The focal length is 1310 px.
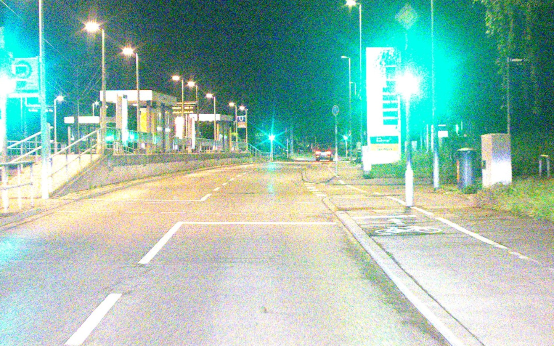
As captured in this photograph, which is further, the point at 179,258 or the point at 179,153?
the point at 179,153

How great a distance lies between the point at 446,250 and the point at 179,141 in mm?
49478

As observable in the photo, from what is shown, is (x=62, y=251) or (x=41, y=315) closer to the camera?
(x=41, y=315)

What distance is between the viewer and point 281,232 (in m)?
19.8

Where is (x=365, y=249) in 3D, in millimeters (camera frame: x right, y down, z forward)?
(1171, 1008, 17273)

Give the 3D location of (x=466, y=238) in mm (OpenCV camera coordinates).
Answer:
(2564, 880, 17768)

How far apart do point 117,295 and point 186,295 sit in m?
0.64

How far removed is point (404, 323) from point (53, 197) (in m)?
19.5

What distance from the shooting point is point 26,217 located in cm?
2284

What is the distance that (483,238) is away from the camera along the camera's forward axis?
17463 mm

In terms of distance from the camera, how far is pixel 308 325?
10.3 metres

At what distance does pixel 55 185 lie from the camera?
30653 millimetres

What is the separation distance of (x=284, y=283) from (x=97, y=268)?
2329 mm

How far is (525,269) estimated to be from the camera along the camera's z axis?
13.6 m

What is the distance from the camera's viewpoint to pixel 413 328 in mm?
10401

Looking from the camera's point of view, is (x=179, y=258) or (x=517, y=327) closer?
(x=517, y=327)

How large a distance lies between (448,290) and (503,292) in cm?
52

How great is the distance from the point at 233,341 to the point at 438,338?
1.58m

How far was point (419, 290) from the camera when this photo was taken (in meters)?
12.3

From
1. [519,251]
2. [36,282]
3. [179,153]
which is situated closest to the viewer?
[36,282]

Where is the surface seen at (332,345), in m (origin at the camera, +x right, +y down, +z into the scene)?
(0.40, 1.23, 9.38)

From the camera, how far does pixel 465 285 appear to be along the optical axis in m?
12.4

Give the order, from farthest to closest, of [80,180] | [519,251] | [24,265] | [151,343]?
[80,180]
[519,251]
[24,265]
[151,343]
